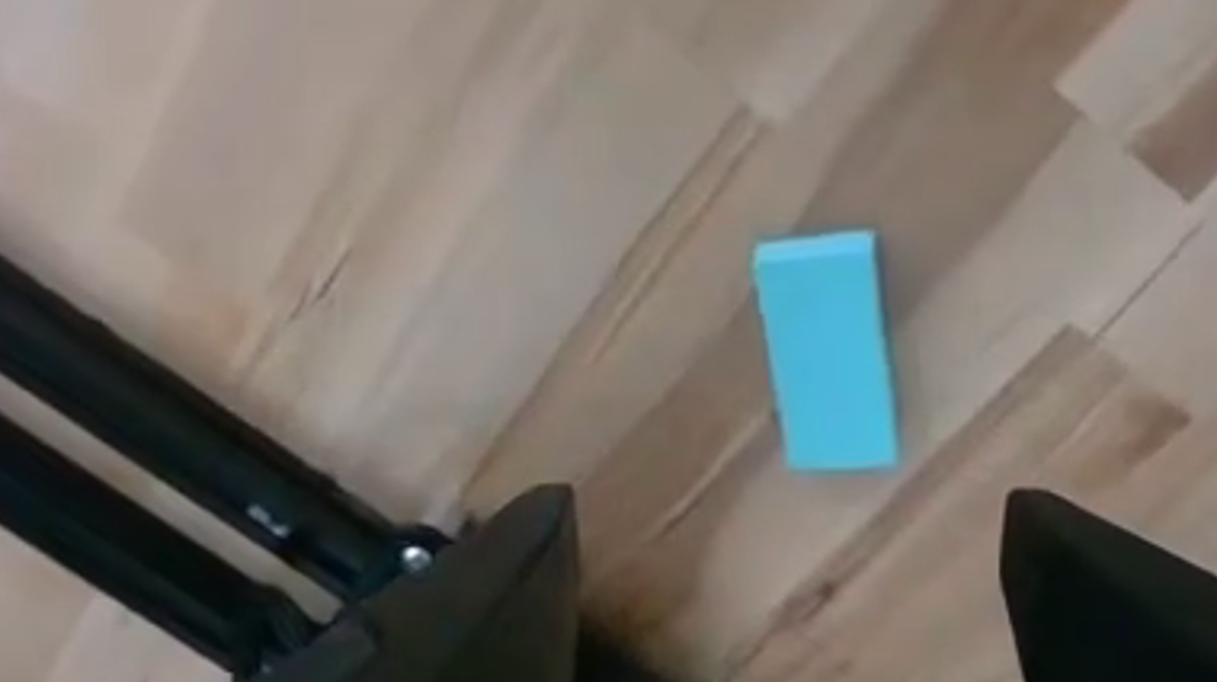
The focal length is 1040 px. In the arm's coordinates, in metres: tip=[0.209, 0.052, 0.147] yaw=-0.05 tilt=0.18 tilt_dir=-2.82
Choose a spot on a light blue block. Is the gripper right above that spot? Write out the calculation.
Light blue block: at (815, 270)
Where the gripper would land: (875, 179)
Gap right in the picture ~ -0.013 m
Gap up in the picture ~ -0.021 m
Picture right, in the arm's axes = (cos(yaw), sin(yaw)) = (cos(-0.05), sin(-0.05)) = (0.999, -0.050)
Picture up, in the arm's axes = (-sin(yaw), cos(yaw)) = (0.050, 0.999)
Move = gap right * picture right + gap up * picture up = -0.013 * (0.999, -0.050) + (-0.021) * (0.050, 0.999) = (-0.014, -0.020) m
New position = tip + move = (0.209, 0.052) + (-0.014, -0.020) = (0.195, 0.032) m
Length of the move = sqrt((-0.014)**2 + (-0.020)**2) = 0.024 m
Lined up (within 0.02 m)? 0.024 >= 0.02, so no
